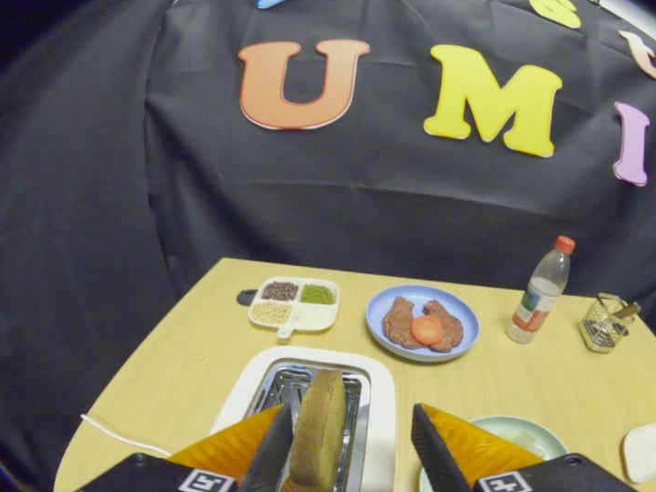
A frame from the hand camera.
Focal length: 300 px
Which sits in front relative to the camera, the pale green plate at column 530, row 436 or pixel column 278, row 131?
The pale green plate at column 530, row 436.
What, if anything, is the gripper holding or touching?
It looks to be holding nothing, though a brown slice that looks like bread stands close to its left finger.
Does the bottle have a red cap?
Yes, it does.
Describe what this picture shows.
A two-fingered gripper reaches over a light wooden table with dishes of food, a toaster-like appliance and a plastic bottle, in front of a black cloth hung with colourful letters.
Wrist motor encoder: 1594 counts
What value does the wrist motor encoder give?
The wrist motor encoder reads 1594 counts.
